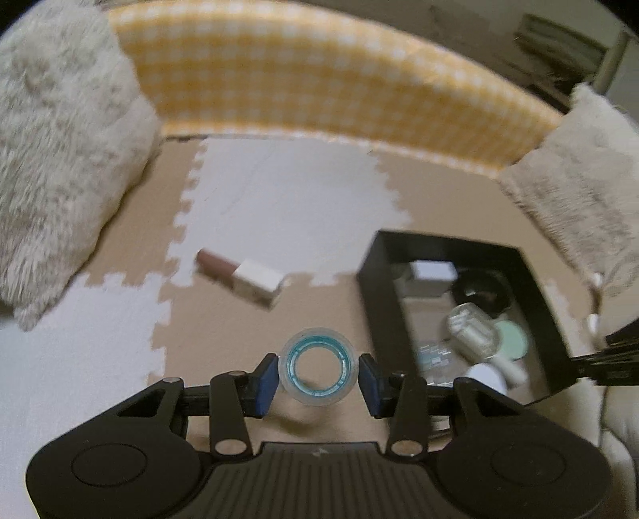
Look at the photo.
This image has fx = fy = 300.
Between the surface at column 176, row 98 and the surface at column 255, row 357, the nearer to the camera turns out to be the surface at column 255, row 357.
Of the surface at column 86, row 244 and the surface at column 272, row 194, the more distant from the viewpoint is the surface at column 272, row 194.
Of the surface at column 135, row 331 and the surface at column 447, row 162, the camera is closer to the surface at column 135, row 331.
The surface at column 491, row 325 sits 281 mm from the camera.
